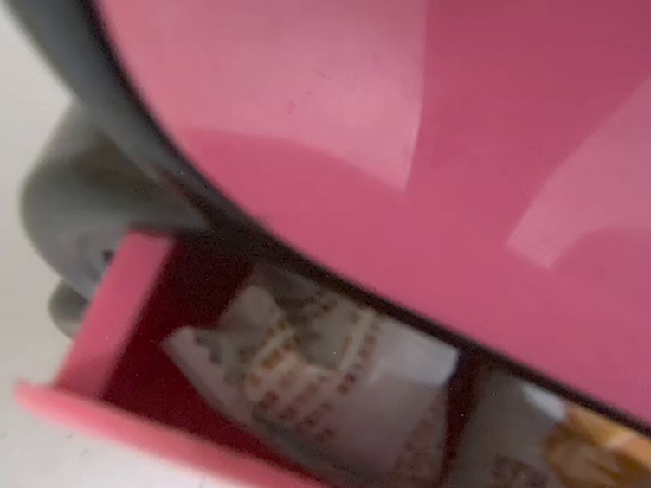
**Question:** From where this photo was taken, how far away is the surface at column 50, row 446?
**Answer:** Its depth is about 15.0 centimetres.

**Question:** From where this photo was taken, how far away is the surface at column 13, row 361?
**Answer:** Its depth is about 15.3 centimetres.

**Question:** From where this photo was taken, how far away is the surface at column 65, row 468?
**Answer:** Its depth is about 15.0 centimetres.

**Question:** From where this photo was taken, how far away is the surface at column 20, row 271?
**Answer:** Its depth is about 15.9 centimetres.

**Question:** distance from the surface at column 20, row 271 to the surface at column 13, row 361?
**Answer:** I'd say 2.2 centimetres.

